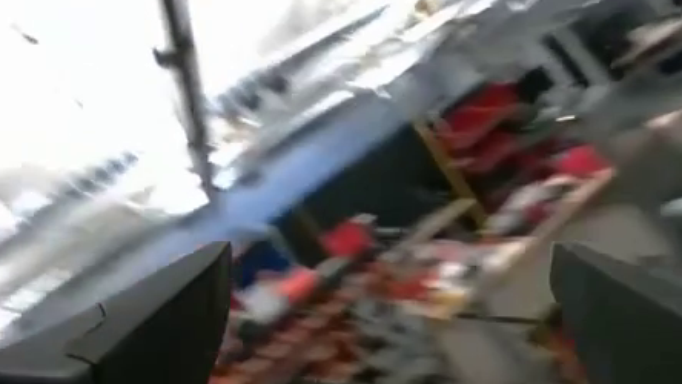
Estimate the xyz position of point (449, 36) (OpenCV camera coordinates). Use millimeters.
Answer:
(1148, -1655, 5234)

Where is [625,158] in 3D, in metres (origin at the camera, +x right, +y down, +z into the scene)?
(1.335, -0.155, 2.317)

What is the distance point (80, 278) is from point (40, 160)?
1.471 m

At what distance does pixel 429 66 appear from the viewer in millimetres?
5274

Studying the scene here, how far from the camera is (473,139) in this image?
5.043 metres

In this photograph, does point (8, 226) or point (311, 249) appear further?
point (311, 249)

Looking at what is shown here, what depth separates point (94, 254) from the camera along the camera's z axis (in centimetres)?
468.4

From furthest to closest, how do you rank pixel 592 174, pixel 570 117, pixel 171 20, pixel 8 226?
pixel 570 117 > pixel 8 226 > pixel 592 174 > pixel 171 20

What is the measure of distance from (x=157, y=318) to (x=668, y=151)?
107.55 inches

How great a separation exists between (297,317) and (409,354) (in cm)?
51.0

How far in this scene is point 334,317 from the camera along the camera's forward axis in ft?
7.171

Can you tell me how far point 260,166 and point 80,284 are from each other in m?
1.989

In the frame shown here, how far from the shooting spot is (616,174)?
2274 millimetres

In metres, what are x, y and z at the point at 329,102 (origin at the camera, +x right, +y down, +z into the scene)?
(-0.120, -0.941, 5.200)

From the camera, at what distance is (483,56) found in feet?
17.169

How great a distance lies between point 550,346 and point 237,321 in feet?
4.967

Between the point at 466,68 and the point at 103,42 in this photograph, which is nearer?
the point at 103,42

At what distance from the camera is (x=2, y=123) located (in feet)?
9.895

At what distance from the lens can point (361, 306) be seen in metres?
2.202

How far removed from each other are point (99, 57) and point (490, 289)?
2.665 metres

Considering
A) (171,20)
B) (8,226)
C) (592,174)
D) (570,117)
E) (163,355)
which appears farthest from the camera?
(570,117)

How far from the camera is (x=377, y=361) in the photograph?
2155mm

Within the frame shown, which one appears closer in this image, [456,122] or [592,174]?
[592,174]
